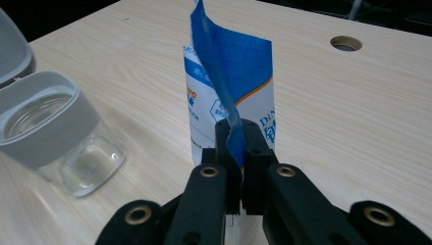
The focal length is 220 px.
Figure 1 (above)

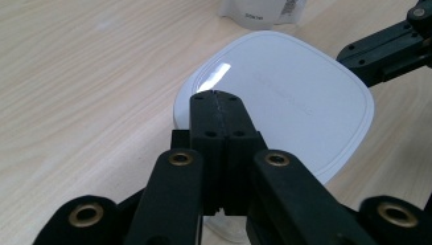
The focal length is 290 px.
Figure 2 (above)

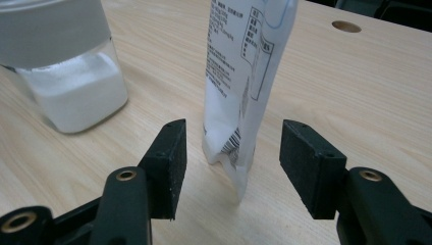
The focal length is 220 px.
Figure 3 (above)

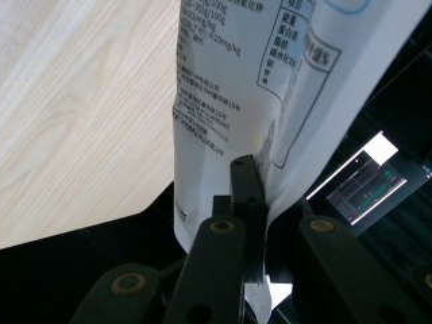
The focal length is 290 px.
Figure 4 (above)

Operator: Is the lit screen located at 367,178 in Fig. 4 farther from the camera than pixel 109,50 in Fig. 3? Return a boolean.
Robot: True
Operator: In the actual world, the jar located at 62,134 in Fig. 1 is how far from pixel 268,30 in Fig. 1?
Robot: About 38.0 centimeters
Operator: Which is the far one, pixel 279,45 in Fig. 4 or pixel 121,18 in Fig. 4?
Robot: Pixel 121,18 in Fig. 4
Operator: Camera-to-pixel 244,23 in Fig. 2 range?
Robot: About 33.0 centimeters
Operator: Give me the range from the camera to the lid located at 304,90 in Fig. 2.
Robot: About 12.5 centimeters
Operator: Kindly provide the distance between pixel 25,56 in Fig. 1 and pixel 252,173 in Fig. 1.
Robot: About 24.6 centimeters
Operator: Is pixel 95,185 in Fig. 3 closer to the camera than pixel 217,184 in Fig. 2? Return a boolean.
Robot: False
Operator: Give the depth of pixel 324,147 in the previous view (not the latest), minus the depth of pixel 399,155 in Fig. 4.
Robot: -109.0 centimeters
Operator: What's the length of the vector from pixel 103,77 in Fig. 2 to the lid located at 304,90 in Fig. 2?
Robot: About 20.6 centimeters
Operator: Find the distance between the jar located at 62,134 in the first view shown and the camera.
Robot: About 17.7 centimeters
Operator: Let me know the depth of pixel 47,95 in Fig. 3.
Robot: About 15.7 centimeters
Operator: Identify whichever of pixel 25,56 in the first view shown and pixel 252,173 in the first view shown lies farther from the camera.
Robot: Pixel 25,56 in the first view shown
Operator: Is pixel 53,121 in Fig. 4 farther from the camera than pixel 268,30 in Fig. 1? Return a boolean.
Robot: False
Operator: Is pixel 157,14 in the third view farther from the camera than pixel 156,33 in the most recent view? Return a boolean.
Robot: True
